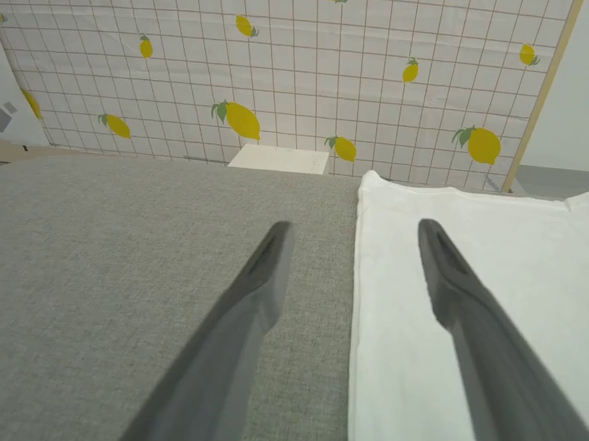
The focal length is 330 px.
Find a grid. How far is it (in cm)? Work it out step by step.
Location: (309, 73)
Edge pixels: (21, 84), (541, 84)
Span in pixels = 541 - 21 = 520 px
Actual span ≈ 127.5 cm
Distance = focal length × actual span / span in pixels = 330 × 127.5 / 520 = 80.9 cm
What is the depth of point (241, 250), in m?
0.227
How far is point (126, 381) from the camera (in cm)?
15.0
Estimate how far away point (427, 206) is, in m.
0.288
